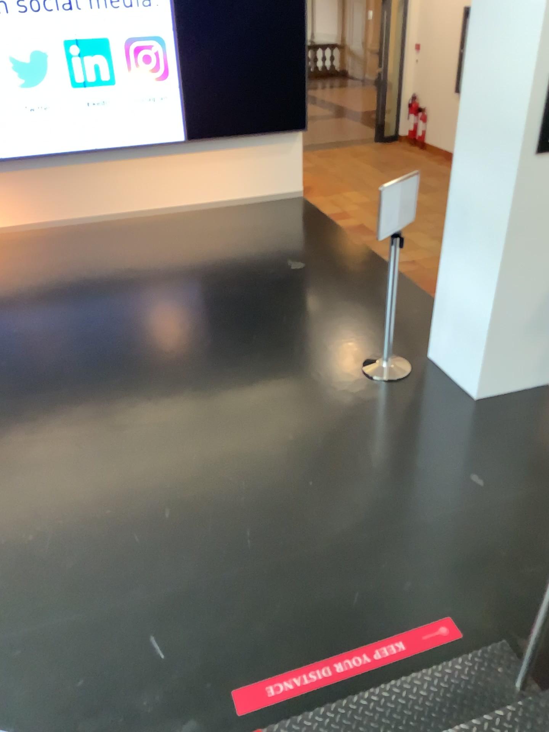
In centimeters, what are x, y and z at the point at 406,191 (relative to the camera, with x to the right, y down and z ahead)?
(88, -111, 400)

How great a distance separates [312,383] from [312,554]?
5.03 feet

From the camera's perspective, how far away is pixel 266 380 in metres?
4.32

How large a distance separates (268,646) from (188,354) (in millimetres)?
2543

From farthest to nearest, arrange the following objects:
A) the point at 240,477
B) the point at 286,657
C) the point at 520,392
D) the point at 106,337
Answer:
1. the point at 106,337
2. the point at 520,392
3. the point at 240,477
4. the point at 286,657

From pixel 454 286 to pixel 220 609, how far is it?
254cm

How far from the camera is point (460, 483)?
335 centimetres

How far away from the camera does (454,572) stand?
9.32 ft

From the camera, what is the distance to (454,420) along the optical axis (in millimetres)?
3848

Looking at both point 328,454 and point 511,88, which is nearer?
point 511,88

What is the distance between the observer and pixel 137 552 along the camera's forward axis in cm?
300

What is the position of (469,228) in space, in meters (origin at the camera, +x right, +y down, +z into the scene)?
(1.22, -0.81, 3.75)

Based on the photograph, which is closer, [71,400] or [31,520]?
[31,520]

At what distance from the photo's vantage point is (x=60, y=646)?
2.57m

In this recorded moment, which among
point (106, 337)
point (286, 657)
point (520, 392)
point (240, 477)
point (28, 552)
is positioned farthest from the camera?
point (106, 337)

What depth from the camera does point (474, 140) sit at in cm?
349

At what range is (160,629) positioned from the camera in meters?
2.62

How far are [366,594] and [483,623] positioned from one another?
0.51 metres

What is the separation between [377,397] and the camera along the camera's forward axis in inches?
161

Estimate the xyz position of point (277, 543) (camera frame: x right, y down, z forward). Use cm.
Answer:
(2, 93, 302)

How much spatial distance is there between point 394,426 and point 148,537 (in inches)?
65.4

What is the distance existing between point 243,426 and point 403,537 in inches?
50.4

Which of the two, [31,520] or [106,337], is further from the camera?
[106,337]
